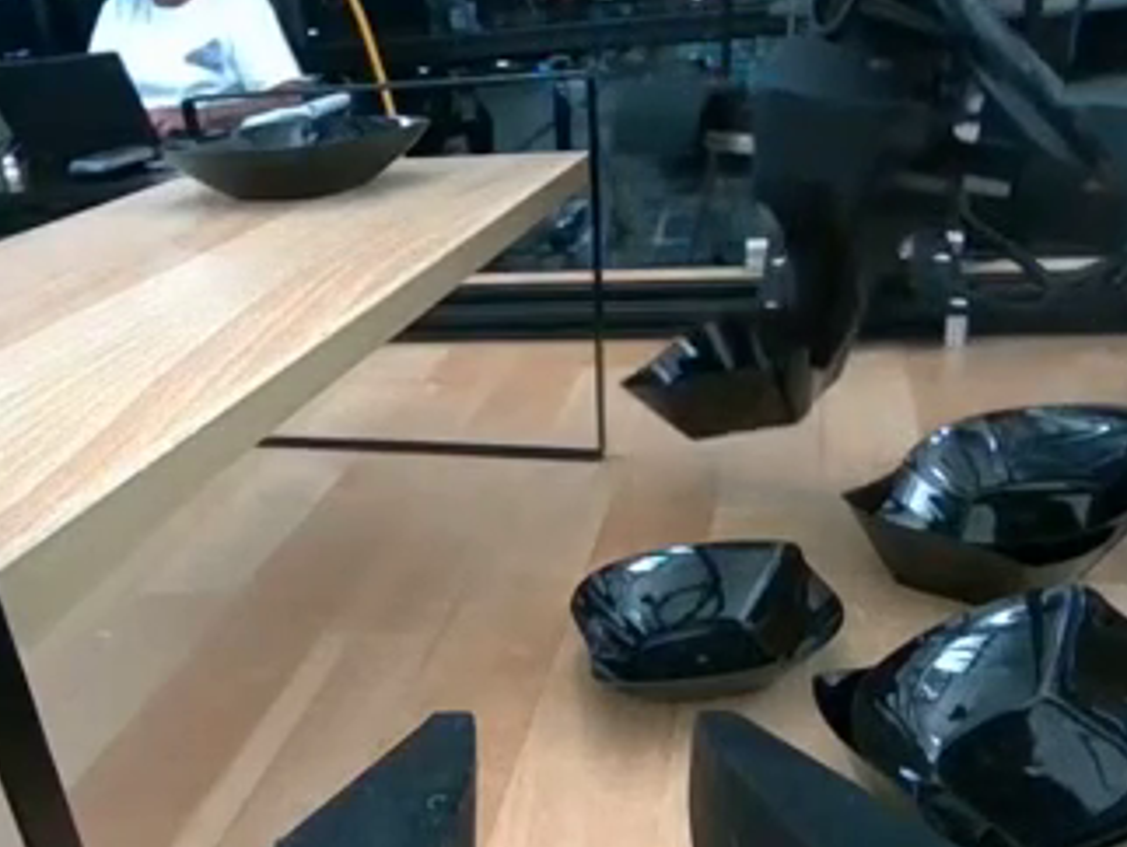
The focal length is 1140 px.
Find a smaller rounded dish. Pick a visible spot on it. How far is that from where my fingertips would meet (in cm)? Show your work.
Where the fingertips would meet: at (592, 765), depth ≈ 11.0 cm
Smaller rounded dish: at (705, 614), depth ≈ 37.9 cm
Ahead = object depth - fingertip depth = 37.9 - 11.0 = 26.9 cm
Right of the fingertips ≈ 6.3 cm
Down from the fingertips ≈ -0.3 cm
Straight-line distance = √(ahead² + right² + down²) = √(26.9² + 6.3² + (-0.3)²) = 27.6 cm
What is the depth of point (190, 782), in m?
0.362
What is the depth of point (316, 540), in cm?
51.3
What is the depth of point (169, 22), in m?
2.044
